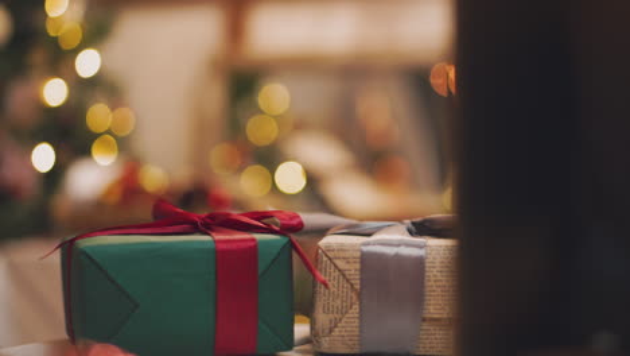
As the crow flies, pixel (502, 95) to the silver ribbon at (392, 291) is 261 mm.
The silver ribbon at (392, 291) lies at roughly 808 mm from the camera.
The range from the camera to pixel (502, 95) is 577 mm.
